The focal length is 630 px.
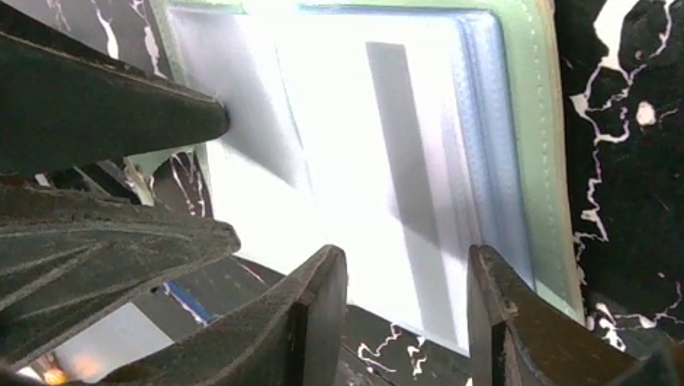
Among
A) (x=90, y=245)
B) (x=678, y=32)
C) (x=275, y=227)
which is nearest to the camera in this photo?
(x=678, y=32)

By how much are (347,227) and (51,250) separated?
0.260 feet

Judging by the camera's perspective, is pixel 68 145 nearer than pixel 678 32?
No

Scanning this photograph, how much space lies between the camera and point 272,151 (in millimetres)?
210

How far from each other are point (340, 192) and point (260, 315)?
91mm

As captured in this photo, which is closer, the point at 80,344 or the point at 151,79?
the point at 151,79

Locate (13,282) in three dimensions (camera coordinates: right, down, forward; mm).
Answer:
(-82, 23, 173)

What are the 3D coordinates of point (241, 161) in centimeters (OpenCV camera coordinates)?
(-3.4, -1.1, 22.9)

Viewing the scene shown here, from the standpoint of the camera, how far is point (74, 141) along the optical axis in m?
0.215

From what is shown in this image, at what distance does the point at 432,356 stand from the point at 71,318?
0.109 m

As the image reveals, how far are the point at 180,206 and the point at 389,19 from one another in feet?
0.615

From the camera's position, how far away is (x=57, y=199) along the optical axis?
0.166m

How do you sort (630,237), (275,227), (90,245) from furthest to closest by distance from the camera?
1. (275,227)
2. (90,245)
3. (630,237)

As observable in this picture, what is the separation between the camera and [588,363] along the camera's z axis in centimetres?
7.4

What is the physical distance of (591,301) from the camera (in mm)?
146

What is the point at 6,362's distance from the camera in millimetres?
188

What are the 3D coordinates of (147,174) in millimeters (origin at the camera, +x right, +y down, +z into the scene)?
(-90, -9, 313)

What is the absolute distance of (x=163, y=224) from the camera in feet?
0.586

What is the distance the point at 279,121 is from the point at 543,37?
10.1 cm

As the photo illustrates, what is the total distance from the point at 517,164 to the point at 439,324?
0.219ft

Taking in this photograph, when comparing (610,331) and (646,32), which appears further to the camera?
(610,331)

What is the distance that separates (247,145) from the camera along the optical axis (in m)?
0.221

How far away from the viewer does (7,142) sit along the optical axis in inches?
8.32
